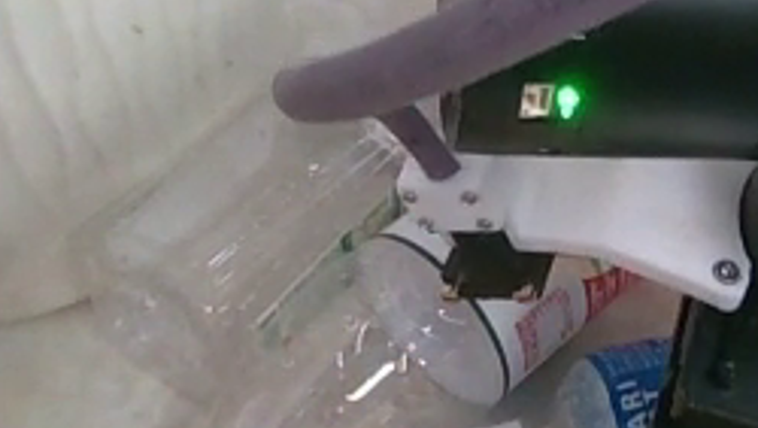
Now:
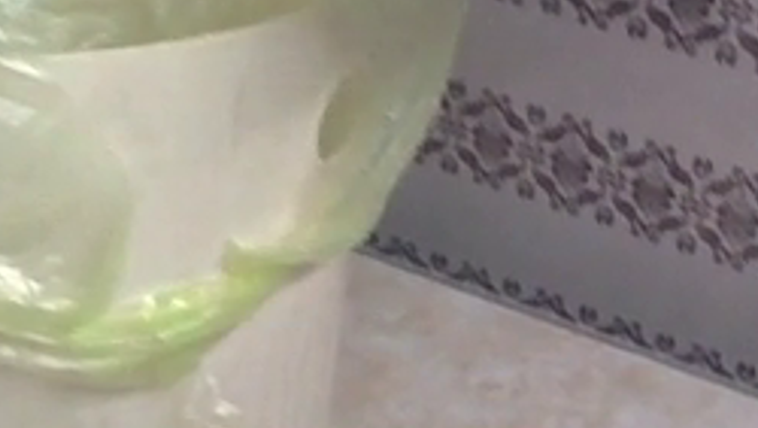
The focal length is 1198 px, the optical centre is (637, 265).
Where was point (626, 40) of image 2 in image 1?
out of view
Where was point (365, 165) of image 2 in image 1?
out of view
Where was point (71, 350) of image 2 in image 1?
out of view
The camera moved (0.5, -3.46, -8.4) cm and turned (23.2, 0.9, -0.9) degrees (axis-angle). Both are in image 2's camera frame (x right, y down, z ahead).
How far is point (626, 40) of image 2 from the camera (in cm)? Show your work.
Same point in image 1: out of view, so can't triangulate
Depth by eye ≈ 74.5 cm
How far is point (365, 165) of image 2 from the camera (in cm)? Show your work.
Same point in image 1: out of view, so can't triangulate
Depth by eye ≈ 36.6 cm
